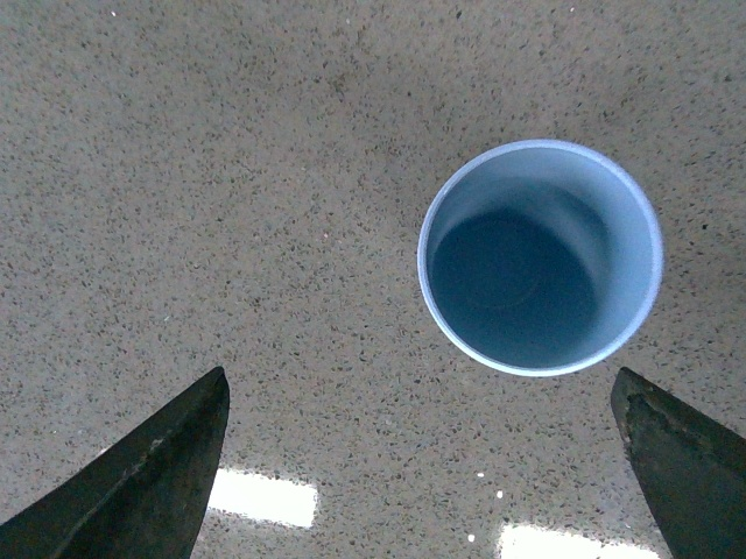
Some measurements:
the blue cup at (x=540, y=250) observed depth: 248 mm
width across the blue cup at (x=540, y=250): 78 mm
